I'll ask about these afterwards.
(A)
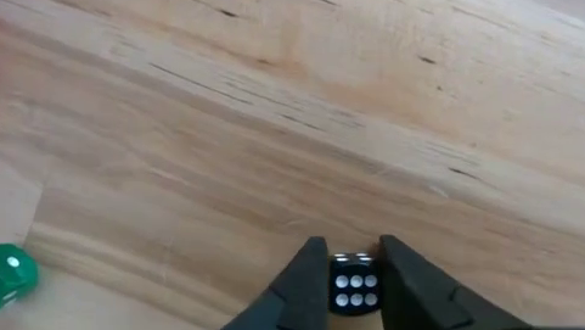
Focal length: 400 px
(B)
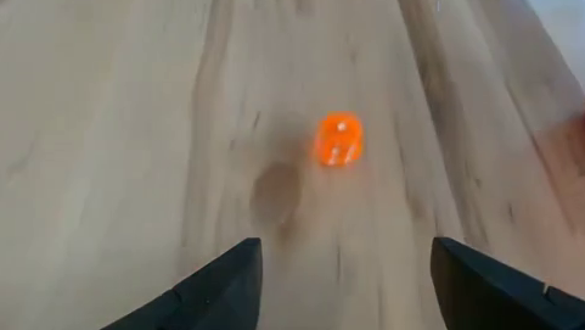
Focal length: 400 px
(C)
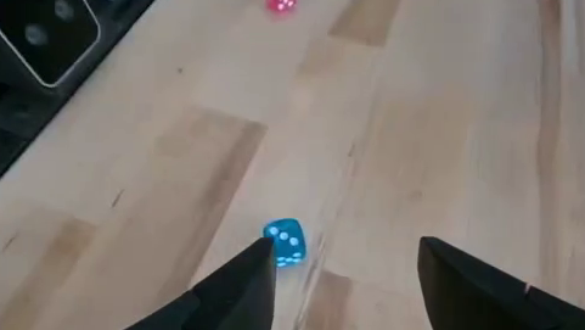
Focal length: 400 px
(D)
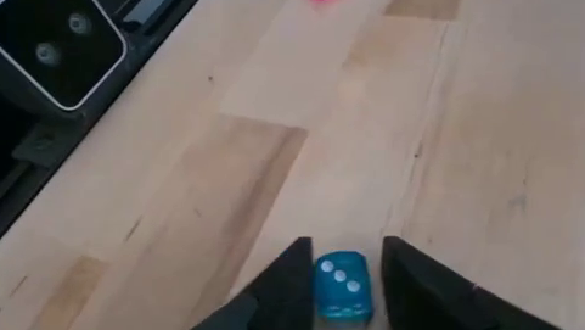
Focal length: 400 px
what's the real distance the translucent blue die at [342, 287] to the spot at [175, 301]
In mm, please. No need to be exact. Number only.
45
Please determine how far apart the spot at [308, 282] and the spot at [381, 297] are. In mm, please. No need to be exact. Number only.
20
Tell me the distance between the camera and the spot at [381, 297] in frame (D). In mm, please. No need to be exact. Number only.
91
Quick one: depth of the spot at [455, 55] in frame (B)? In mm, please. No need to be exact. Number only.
193
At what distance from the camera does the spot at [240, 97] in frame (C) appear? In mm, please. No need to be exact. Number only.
192
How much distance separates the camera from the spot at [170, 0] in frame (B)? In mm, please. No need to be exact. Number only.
192
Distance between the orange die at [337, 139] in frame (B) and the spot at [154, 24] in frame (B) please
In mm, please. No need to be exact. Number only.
103
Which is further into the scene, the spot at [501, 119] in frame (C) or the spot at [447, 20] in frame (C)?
spot at [447, 20] in frame (C)
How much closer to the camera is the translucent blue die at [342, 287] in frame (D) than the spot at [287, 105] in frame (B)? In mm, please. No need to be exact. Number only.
71
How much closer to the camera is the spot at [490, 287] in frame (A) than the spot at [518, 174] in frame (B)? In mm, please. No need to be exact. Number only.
44
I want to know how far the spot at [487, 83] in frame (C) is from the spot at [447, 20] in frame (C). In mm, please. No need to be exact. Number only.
51
